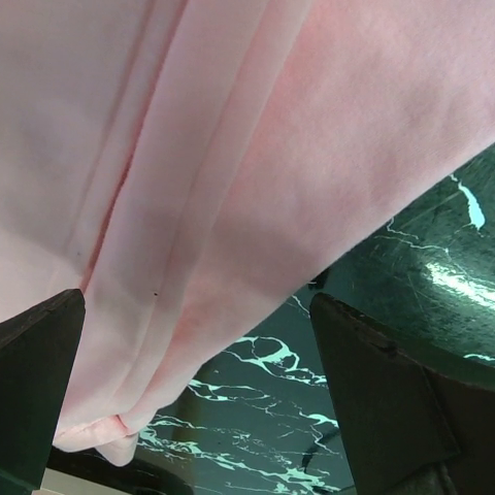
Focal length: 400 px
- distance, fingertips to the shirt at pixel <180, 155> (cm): 5.7
